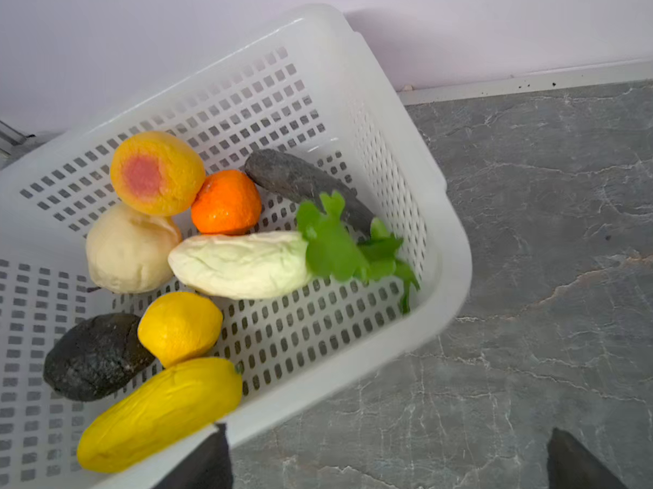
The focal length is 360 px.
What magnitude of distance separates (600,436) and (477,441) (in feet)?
0.232

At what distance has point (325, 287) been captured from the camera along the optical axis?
29.2cm

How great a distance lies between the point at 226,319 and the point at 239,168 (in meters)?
0.132

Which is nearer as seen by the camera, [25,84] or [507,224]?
[507,224]

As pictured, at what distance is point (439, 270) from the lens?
16.6 centimetres

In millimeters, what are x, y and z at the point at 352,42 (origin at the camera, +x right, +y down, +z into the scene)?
(20, -131, 252)

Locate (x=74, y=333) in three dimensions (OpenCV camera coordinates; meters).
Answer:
(-0.187, 0.064, 0.316)

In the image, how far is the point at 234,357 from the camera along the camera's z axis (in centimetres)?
30.1

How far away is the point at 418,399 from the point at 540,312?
10.0cm

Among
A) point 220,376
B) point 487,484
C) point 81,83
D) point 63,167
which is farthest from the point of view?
point 81,83

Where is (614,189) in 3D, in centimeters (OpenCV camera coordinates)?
(21.4, -3.8, 23.8)

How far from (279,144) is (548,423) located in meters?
0.297

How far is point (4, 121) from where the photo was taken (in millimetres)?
649

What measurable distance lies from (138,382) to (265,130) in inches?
8.63

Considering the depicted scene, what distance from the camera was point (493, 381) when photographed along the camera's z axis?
0.224 meters

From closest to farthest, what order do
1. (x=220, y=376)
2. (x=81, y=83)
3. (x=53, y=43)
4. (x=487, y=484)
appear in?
(x=487, y=484)
(x=220, y=376)
(x=53, y=43)
(x=81, y=83)

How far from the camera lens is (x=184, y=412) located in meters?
0.253

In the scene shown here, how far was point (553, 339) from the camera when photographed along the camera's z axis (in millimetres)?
218

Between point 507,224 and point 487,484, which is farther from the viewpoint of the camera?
point 507,224

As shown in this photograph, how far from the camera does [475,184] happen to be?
0.944 ft

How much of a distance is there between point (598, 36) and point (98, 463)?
0.485 metres

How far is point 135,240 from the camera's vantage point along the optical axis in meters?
0.319

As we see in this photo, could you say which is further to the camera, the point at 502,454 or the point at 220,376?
the point at 220,376
